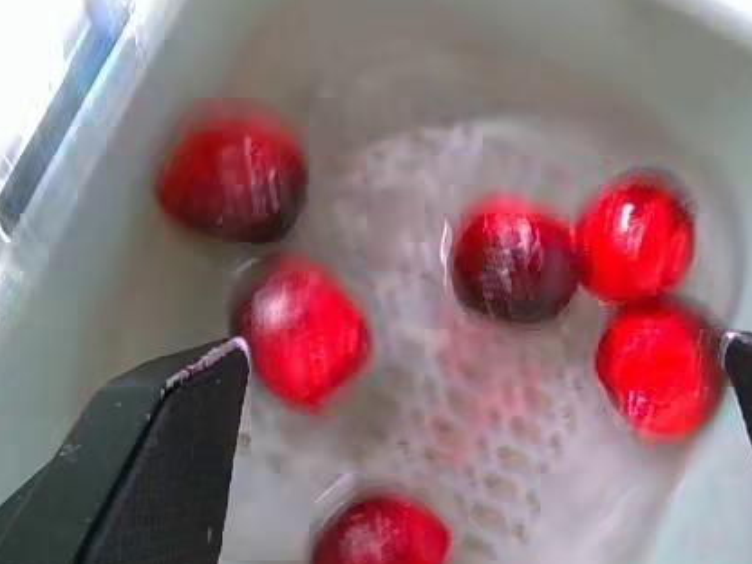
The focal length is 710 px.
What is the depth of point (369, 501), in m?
0.163
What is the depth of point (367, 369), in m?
0.170
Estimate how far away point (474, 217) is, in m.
0.164
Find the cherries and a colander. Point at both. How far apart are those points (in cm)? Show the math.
Cherries: pixel (299, 333), depth: about 15.0 cm
Colander: pixel (443, 407), depth: about 17.4 cm
Difference in the image plane: about 3.7 cm
Depth difference = 17.4 - 15.0 = 2.4 cm
Total distance = sqrt(difference in the image plane^2 + depth difference^2) = sqrt(3.7^2 + 2.4^2) = 4.4 cm
